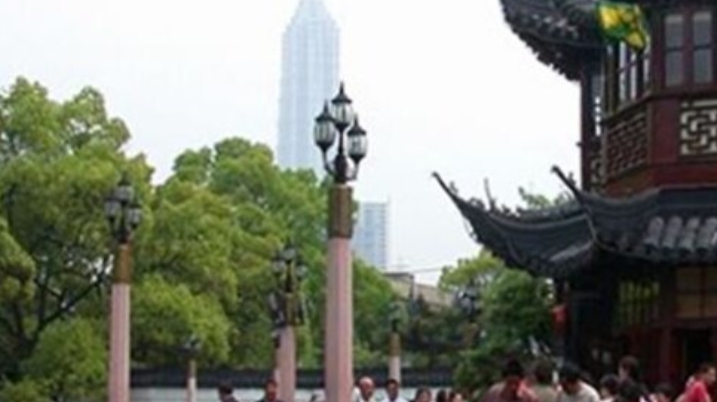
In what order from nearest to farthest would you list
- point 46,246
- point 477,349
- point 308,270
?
point 477,349 → point 46,246 → point 308,270

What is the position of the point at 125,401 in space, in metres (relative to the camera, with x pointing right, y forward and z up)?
(-2.12, 17.93, -1.82)

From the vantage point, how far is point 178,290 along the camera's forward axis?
49354 mm

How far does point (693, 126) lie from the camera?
75.2 ft

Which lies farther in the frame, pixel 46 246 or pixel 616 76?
pixel 46 246

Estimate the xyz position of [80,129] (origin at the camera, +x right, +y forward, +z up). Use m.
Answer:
(-7.38, 52.48, 1.90)

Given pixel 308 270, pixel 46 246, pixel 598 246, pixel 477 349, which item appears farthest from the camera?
pixel 308 270

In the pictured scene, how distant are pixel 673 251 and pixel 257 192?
162ft

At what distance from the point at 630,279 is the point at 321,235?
49.1 meters

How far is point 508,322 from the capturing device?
33970 mm

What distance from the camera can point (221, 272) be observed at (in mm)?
51766

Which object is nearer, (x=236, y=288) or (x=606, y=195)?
(x=606, y=195)

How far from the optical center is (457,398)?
21744 millimetres

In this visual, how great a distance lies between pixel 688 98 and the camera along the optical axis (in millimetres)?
22941

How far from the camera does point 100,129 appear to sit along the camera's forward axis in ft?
173

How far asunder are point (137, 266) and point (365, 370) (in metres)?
13.0

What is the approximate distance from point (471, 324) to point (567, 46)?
41.1ft

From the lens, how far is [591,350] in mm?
25626

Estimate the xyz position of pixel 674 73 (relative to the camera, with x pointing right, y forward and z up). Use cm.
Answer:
(376, 2301, 152)

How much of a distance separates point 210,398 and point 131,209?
37.1 m

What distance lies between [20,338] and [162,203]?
17.6ft

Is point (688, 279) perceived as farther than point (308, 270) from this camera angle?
No

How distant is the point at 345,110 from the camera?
1534cm
